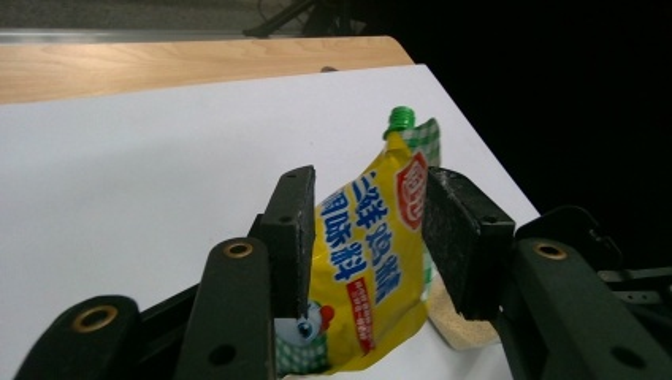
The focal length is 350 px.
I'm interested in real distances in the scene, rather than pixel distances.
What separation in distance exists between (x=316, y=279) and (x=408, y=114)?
11.8 cm

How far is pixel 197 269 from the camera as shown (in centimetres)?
27.2

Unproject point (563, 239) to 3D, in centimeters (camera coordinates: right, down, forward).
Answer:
(22.0, 4.8, 33.1)

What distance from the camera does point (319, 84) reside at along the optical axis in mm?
471

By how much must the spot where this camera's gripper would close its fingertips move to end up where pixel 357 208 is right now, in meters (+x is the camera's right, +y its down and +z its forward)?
(0.003, 0.009, 0.103)

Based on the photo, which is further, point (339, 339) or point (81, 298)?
point (81, 298)

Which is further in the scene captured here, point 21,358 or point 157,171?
point 157,171

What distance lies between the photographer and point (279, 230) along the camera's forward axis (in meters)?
0.076

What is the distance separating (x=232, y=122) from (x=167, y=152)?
78 mm

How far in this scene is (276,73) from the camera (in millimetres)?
470

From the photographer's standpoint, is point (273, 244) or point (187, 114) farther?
point (187, 114)

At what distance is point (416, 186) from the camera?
18.7cm

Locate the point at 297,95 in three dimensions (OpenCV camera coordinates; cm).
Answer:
(-4.9, -12.0, 43.6)

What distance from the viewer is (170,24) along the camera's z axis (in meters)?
1.243

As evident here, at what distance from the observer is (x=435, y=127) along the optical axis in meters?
0.187

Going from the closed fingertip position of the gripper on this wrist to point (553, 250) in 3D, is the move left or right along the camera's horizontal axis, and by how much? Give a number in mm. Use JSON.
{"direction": "right", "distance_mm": 35}

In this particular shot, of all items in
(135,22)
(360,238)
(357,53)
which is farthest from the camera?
(135,22)

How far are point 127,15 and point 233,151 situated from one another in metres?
1.168

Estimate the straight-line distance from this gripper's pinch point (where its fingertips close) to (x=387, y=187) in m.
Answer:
0.095

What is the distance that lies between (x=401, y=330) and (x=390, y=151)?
0.102 metres

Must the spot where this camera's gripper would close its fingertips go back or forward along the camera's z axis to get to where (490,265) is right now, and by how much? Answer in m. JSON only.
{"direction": "back", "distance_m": 0.036}

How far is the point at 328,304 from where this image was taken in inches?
7.91

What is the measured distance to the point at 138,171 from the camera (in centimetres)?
28.6

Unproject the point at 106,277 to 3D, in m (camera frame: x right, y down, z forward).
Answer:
(-0.160, 0.061, 0.238)

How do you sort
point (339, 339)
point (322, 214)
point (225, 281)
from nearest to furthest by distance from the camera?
1. point (225, 281)
2. point (339, 339)
3. point (322, 214)

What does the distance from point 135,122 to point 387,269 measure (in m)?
0.261

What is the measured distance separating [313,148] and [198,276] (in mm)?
196
